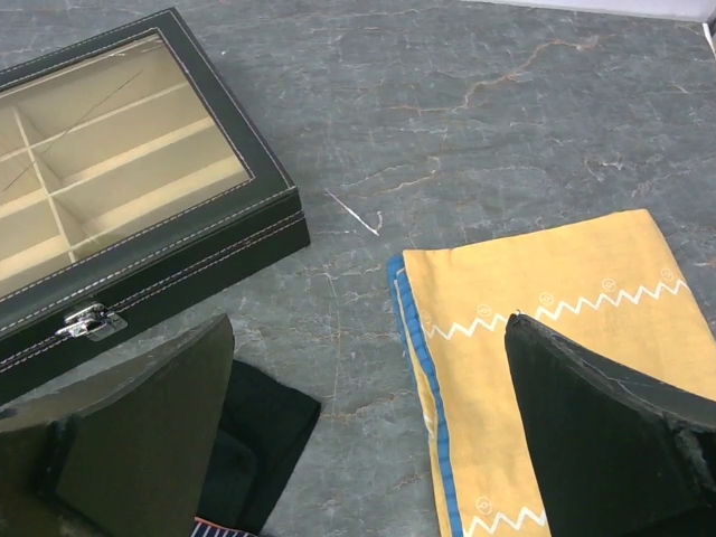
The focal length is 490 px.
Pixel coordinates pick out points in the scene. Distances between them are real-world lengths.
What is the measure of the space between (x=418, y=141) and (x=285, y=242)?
0.174 m

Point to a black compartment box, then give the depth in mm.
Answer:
[181,269], 354 mm

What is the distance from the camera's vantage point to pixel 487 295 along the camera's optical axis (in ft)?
1.237

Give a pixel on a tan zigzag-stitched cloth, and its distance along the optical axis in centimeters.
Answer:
(562, 280), 38.0 centimeters

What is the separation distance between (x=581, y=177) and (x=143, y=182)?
0.398 metres

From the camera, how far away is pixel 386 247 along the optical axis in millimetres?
420

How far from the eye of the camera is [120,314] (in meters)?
0.357

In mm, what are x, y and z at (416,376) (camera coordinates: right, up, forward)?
(43, -79, 351)

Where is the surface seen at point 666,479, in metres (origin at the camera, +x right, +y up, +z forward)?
(0.044, -0.030, 0.067)

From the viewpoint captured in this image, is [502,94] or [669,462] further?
[502,94]

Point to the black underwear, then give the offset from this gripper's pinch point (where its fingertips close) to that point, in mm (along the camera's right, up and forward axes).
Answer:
(264, 430), offset (-69, -98, 195)

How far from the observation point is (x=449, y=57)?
1.715 feet

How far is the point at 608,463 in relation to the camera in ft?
0.275

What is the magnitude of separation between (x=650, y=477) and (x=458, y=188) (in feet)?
1.288

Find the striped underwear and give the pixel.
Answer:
(218, 533)

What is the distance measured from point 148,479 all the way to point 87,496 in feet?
0.067

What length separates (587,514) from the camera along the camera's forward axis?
3.60 inches

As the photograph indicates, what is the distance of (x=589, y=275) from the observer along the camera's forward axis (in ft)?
1.248

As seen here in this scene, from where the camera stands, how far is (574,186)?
0.445m

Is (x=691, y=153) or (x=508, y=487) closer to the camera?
(x=508, y=487)

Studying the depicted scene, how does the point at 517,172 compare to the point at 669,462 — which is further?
the point at 517,172
